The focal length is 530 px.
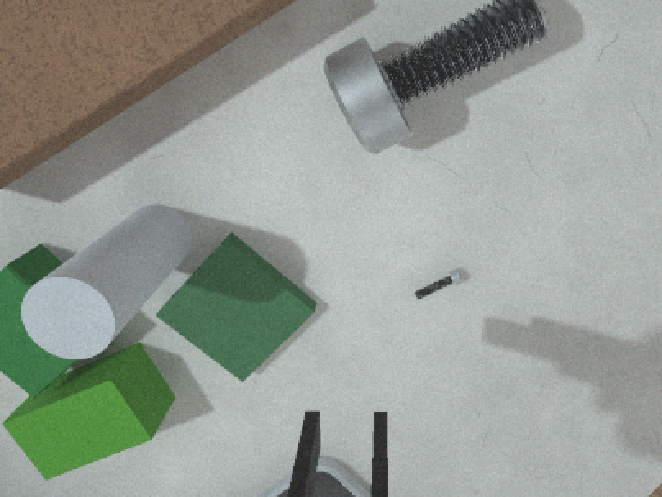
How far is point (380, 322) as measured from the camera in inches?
9.35

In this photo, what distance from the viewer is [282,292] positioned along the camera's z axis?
227 mm

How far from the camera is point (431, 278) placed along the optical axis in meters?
0.227

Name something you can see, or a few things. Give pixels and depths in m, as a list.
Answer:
- bolt (439, 284): 0.223 m
- cylinder (105, 282): 0.169 m
- tile (236, 307): 0.231 m
- block (92, 412): 0.235 m

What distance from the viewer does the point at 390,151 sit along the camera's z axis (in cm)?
20.7

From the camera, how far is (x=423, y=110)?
0.200 m

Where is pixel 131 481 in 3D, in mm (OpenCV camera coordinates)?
(-96, 112, 284)

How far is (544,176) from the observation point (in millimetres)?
205

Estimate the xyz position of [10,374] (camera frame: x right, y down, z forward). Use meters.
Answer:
(-0.129, 0.050, 0.236)

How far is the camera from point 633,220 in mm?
209

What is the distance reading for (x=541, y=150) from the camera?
0.201 metres
